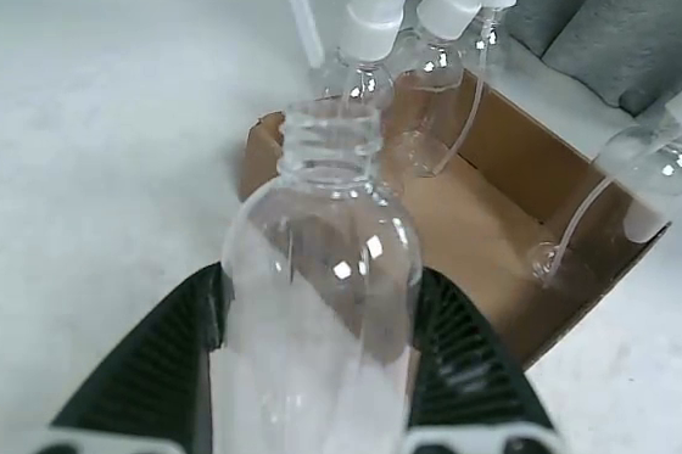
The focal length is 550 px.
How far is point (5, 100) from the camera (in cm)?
30.7
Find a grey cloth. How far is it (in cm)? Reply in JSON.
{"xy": [609, 11], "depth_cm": 34.1}
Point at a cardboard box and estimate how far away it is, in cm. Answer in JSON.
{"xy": [481, 214], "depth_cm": 32.5}
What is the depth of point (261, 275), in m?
0.123
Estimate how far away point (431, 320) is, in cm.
11.2
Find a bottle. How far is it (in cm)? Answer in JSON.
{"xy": [322, 261], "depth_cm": 12.2}
